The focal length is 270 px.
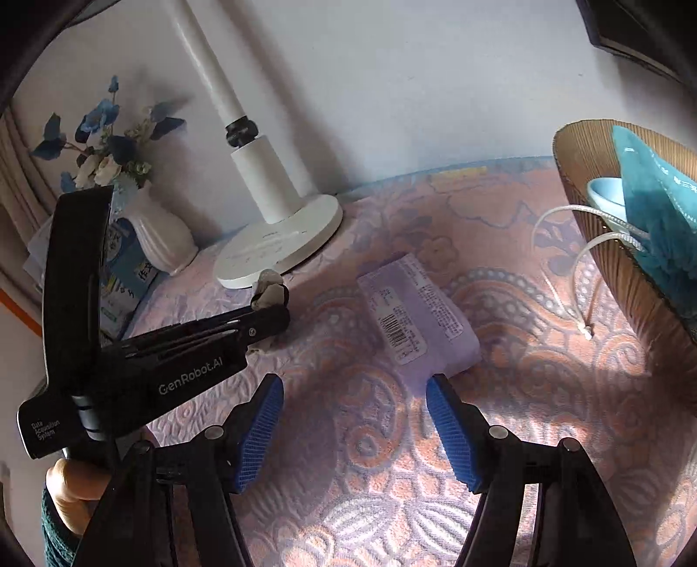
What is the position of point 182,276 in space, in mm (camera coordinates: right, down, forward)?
(-266, -51, 361)

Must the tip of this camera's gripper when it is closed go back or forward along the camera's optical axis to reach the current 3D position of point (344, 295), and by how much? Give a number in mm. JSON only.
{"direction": "forward", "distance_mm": 64}

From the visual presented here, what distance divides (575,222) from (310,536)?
268 millimetres

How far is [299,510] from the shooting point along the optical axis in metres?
0.110

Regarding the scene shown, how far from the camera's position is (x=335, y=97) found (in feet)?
0.782

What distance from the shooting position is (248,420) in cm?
7.9

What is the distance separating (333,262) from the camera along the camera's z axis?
0.221m

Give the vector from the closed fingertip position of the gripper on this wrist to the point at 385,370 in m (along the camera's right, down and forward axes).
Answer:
(0.018, -0.002, 0.016)

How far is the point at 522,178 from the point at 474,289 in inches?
6.26

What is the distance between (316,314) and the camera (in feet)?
0.632

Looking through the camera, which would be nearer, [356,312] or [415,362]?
[415,362]

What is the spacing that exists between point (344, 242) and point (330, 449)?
17.0 cm

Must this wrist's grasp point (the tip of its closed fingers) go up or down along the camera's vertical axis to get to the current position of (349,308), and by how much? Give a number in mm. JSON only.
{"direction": "up", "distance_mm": 37}

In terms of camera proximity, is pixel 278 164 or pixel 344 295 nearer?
pixel 344 295

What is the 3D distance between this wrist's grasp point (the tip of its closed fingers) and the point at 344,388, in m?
0.021

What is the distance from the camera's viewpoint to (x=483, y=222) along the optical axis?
183 mm

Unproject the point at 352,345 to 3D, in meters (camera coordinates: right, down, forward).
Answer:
(0.000, 0.022, 0.165)

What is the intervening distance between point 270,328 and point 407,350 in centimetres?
9.1

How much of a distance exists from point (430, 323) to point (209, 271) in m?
0.300

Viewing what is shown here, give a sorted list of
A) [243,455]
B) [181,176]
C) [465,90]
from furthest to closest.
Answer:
[181,176]
[465,90]
[243,455]

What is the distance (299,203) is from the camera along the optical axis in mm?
298

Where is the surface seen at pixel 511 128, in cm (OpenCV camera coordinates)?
(18.8, -21.3, 22.2)

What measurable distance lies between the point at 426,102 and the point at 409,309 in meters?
0.253

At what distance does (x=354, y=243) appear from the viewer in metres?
0.227

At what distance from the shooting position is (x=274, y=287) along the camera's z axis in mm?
184

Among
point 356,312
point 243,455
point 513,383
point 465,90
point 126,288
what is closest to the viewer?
point 243,455

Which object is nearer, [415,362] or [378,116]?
[415,362]
